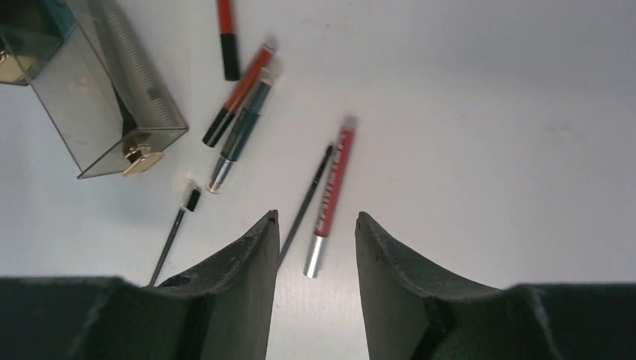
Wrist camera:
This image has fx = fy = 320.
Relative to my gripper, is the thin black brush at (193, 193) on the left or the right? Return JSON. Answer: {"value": "left"}
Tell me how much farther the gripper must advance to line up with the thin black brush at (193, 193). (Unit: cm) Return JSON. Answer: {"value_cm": 10.7}
